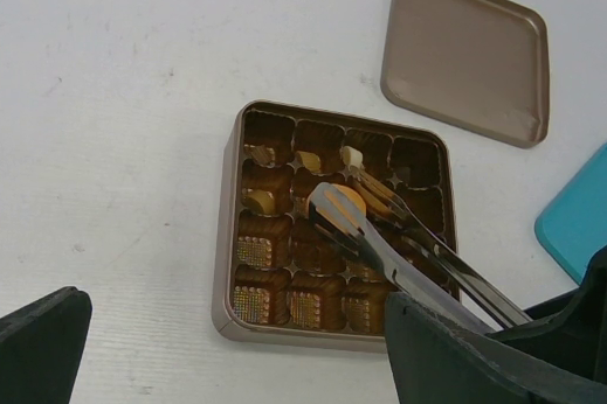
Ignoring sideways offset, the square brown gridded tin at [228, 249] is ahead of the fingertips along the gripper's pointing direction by 15.0 cm.
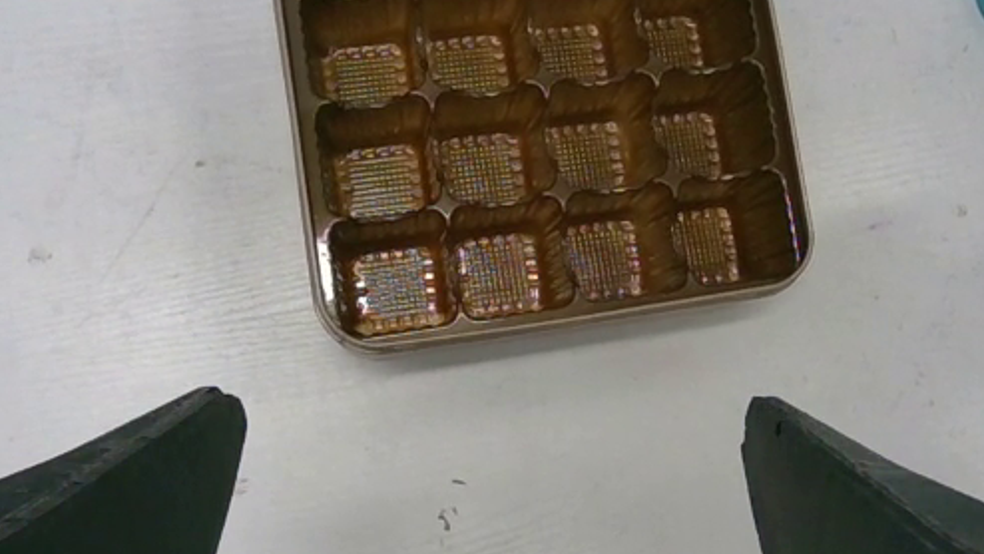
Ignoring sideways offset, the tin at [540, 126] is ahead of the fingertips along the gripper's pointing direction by 19.7 cm.
